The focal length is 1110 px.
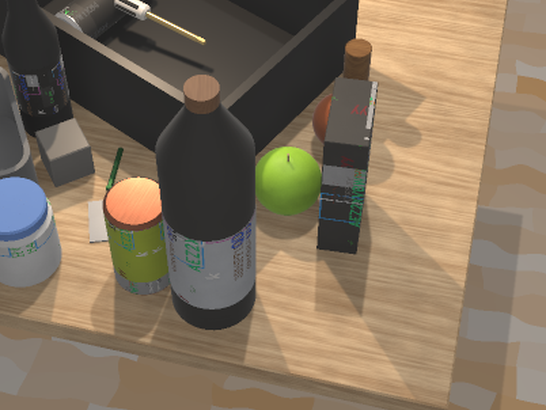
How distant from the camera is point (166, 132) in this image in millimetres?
960

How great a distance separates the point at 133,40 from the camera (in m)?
1.384

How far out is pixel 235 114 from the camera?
117.9cm

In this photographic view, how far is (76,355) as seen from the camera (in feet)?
6.523

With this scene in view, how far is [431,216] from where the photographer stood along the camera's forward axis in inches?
48.20

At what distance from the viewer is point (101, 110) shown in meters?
1.294

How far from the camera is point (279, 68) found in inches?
47.53

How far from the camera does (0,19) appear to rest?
1.309m

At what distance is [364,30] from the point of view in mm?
1401
